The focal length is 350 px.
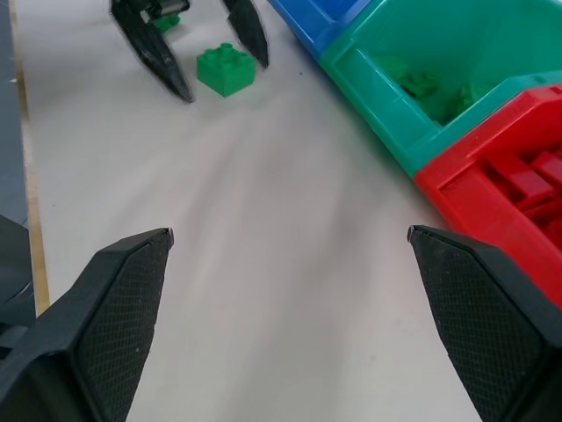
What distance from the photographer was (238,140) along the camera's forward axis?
0.772 feet

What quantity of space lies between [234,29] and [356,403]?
0.251m

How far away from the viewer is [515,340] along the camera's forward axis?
6.1 centimetres

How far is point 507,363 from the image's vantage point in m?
0.062

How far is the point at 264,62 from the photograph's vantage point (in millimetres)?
263

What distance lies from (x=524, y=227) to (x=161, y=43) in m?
0.231

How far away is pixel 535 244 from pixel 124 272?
0.178 m

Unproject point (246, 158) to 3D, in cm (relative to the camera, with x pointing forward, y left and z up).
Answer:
(22.5, 1.9, 3.3)

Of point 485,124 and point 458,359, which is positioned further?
point 485,124

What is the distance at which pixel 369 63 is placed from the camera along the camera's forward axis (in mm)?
226

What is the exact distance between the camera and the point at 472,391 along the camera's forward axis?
71 millimetres

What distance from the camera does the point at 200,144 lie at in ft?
0.750

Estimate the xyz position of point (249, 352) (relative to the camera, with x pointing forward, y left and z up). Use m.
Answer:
(0.151, 0.012, -0.062)

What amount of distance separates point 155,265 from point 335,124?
7.80 inches

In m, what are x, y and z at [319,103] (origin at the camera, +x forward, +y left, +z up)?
(0.269, -0.033, 0.083)

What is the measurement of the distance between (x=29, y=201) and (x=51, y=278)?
0.050 m

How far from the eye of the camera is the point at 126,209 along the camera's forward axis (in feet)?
0.626

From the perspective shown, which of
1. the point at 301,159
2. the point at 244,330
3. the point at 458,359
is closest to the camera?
the point at 458,359

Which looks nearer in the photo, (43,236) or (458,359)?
(458,359)

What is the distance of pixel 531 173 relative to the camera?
0.587 feet

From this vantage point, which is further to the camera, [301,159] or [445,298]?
[301,159]

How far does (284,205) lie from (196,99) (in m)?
0.114

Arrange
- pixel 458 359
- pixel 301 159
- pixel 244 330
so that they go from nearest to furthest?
pixel 458 359 < pixel 244 330 < pixel 301 159
